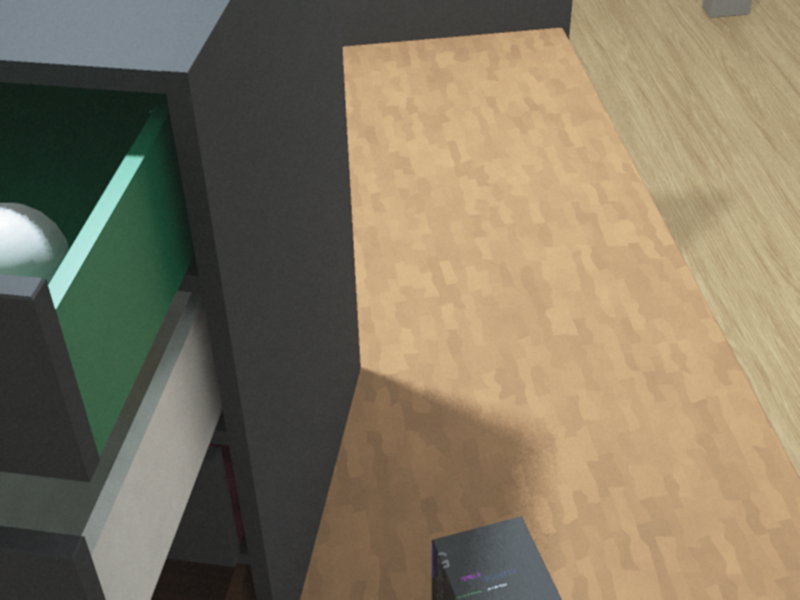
Please verify whether the lens is less than 10 inches from pixel 159,2.
[A] No
[B] Yes
Answer: [A] No
Estimate how far from the lens pixel 277,589 is.
[A] 29.7 inches
[B] 58.7 inches
Answer: [A] 29.7 inches
Which is closest to the camera between pixel 312,477 and pixel 162,341?
[A] pixel 312,477
[B] pixel 162,341
Answer: [B] pixel 162,341
Quick one: depth of pixel 203,561?
[A] 19.4 inches
[B] 56.8 inches
[C] 39.7 inches
[D] 27.8 inches
Answer: [D] 27.8 inches
Which one is closer up, pixel 112,97 or pixel 325,528?
[A] pixel 112,97
[B] pixel 325,528
Answer: [A] pixel 112,97
In the actual world, pixel 112,97 is how far from pixel 203,561?
[A] 11.5 inches
[B] 8.2 inches
[C] 16.2 inches
[D] 22.9 inches
Answer: [A] 11.5 inches
